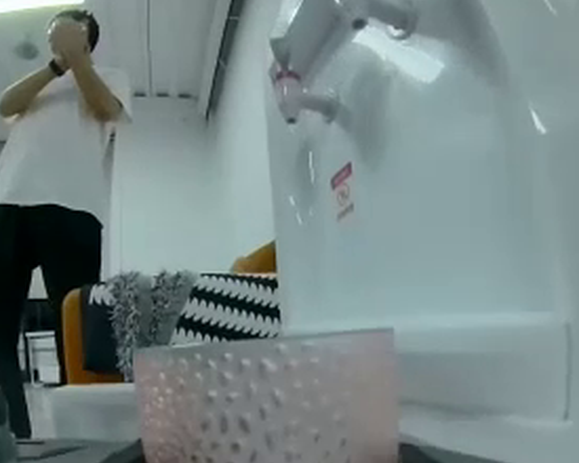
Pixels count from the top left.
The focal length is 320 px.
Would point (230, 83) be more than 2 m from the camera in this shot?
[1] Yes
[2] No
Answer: 1
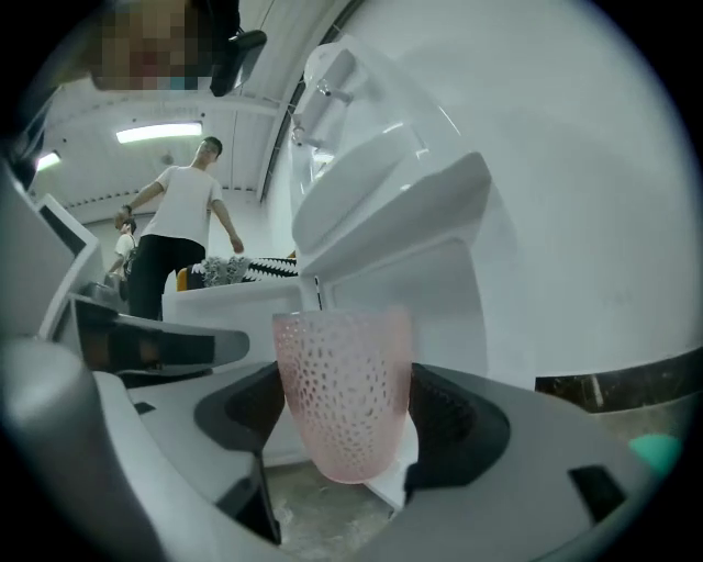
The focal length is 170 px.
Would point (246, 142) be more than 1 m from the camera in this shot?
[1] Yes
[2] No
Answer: 1
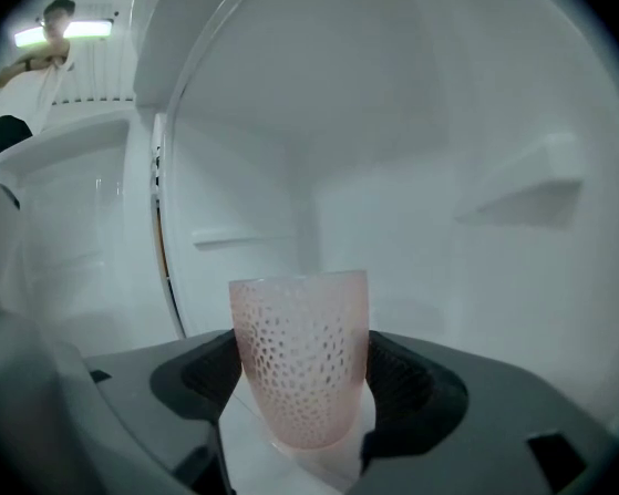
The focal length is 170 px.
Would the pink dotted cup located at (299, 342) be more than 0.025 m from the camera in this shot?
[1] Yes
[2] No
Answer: 1
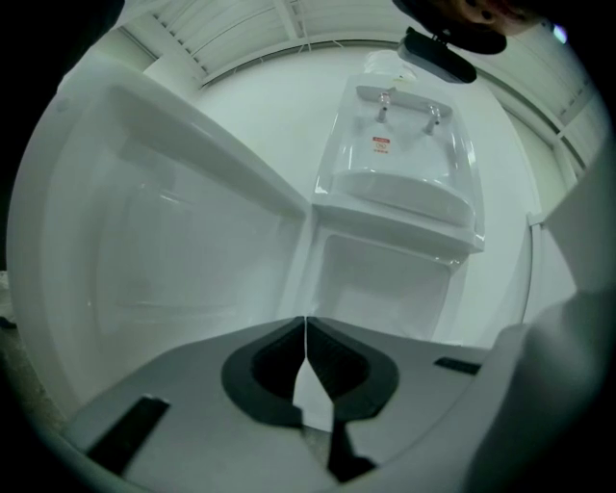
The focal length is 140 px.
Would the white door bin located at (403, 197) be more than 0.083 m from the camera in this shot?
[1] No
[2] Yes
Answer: 2
